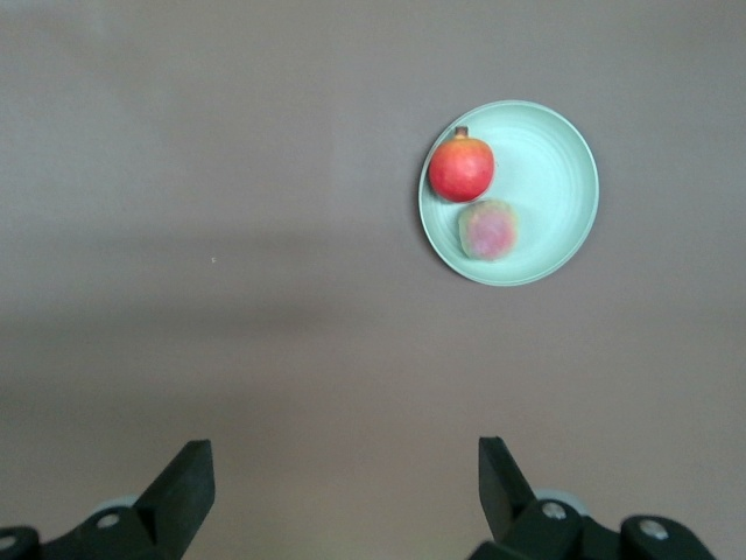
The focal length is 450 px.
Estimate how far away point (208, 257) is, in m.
0.596
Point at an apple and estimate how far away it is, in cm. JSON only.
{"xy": [461, 168], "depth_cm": 53.0}
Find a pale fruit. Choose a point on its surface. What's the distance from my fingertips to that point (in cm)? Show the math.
Where the fingertips would meet: at (346, 446), depth ≈ 16.4 cm
Pale fruit: at (488, 230), depth ≈ 54.1 cm
Forward = object depth − fingertip depth = 54.1 − 16.4 = 37.7 cm
Right of the fingertips ≈ 14.6 cm
Down from the fingertips ≈ -12.1 cm
Straight-line distance = √(forward² + right² + down²) = √(37.7² + 14.6² + (-12.1)²) = 42.2 cm
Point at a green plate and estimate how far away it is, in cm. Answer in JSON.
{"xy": [553, 175], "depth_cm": 57.8}
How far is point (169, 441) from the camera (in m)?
0.648
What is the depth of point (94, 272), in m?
0.597
